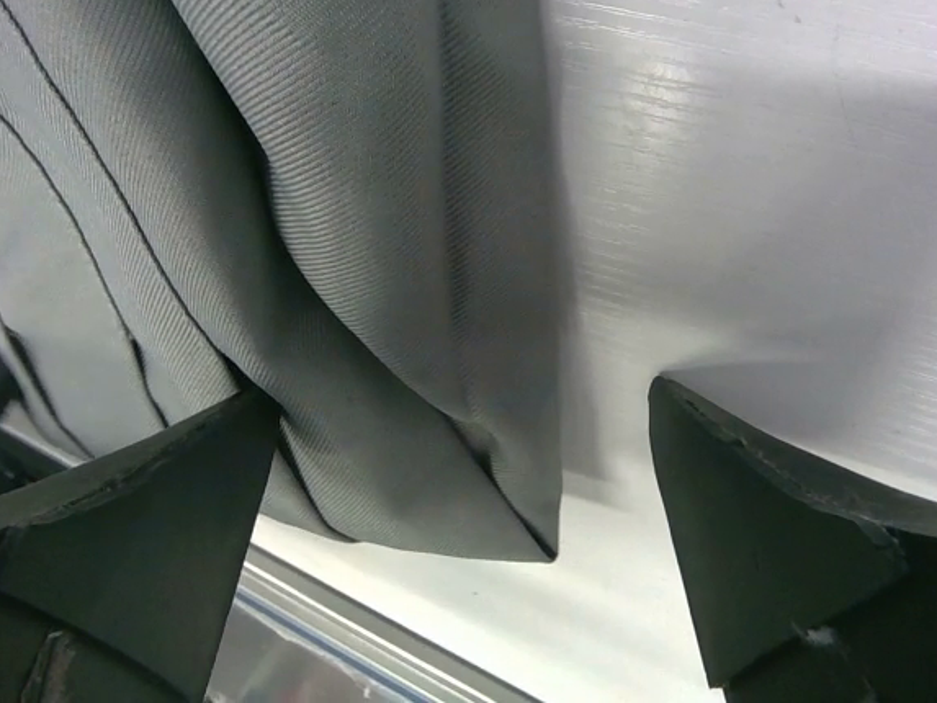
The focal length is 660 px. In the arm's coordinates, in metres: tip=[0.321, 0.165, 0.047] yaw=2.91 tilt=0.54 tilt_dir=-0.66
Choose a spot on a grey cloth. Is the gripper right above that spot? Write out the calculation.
Grey cloth: at (254, 147)
Where the gripper would land: (455, 395)
Error right in the picture ~ -0.036 m
Error up in the picture ~ 0.056 m
Picture right, in the arm's axes = (cos(yaw), sin(yaw)) = (cos(2.91), sin(2.91)) = (-0.973, 0.230)
Picture up, in the arm's axes = (-sin(yaw), cos(yaw)) = (-0.230, -0.973)
Move = error right * picture right + error up * picture up = -0.036 * (-0.973, 0.230) + 0.056 * (-0.230, -0.973) = (0.022, -0.063) m
Goal = tip + move = (0.321, 0.165) + (0.022, -0.063) = (0.343, 0.102) m
Distance to move = sqrt(0.022**2 + (-0.063)**2) = 0.067 m
Lined up (within 0.02 m)? 0.067 >= 0.02, so no
